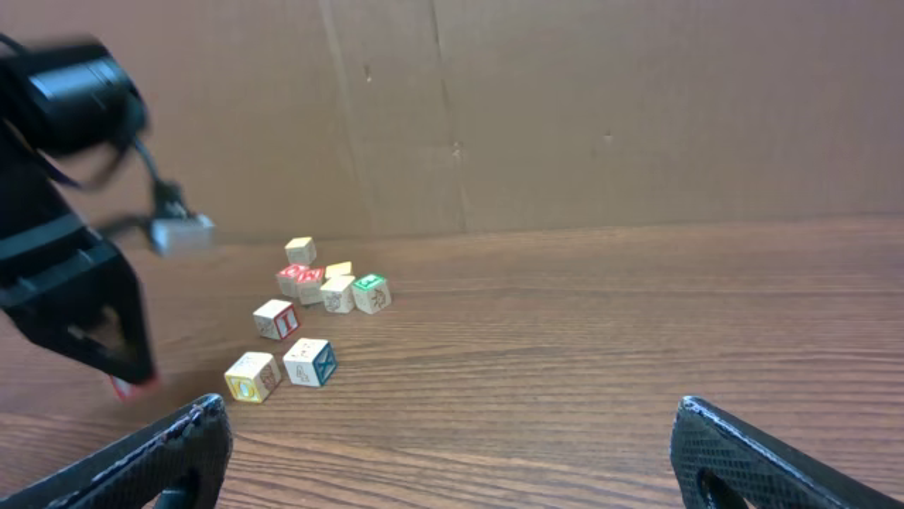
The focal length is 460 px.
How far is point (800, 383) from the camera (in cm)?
32.1
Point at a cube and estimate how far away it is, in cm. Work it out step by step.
Pixel: (277, 323)
Opposite edges: (257, 329), (294, 310)
Apparent size = sqrt((294 - 257)**2 + (329 - 310)**2) = 42 px
Real size ~ 4.4 cm
Depth = focal length * real size / apparent size = 460 * 4.4 / 42 = 48.2 cm
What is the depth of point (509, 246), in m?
0.594
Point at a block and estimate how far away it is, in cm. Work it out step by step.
Pixel: (308, 359)
Opposite edges: (284, 360), (334, 364)
Apparent size = sqrt((334 - 284)**2 + (364 - 360)**2) = 50 px
Real size ~ 4.3 cm
Depth = focal length * real size / apparent size = 460 * 4.3 / 50 = 39.6 cm
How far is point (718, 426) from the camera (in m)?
0.079
